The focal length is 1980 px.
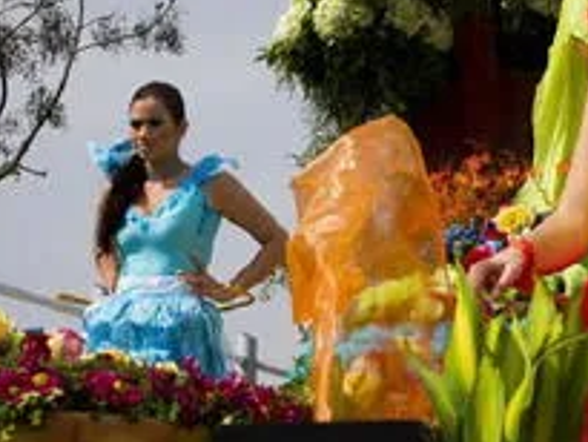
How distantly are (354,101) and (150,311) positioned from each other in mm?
6023

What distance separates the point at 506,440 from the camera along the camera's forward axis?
360 centimetres

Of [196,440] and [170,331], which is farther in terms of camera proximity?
[170,331]

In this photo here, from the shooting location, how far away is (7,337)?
4558 millimetres

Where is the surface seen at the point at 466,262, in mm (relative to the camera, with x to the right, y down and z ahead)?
(348, 84, 4004)

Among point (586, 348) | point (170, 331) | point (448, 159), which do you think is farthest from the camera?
point (448, 159)

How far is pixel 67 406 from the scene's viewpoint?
407 centimetres

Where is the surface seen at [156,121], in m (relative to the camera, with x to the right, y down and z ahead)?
(-0.54, -0.39, 7.76)

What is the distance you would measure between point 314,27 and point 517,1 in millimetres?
1569

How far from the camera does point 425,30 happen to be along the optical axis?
513 inches

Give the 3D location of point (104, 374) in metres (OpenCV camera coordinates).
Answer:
(-0.40, 0.32, 4.18)

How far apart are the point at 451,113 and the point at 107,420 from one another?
9922 mm

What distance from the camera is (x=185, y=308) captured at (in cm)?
756

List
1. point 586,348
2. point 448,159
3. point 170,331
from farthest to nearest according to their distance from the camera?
point 448,159 → point 170,331 → point 586,348

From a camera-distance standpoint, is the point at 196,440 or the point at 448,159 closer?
the point at 196,440

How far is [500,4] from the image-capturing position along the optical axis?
13.8m

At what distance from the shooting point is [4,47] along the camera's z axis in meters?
19.4

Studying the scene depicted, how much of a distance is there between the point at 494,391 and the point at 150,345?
397 cm

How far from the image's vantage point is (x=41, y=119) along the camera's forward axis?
19.5 meters

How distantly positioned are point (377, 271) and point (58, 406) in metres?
0.71

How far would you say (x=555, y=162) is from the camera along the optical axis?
30.5ft

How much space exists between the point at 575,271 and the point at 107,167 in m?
1.91
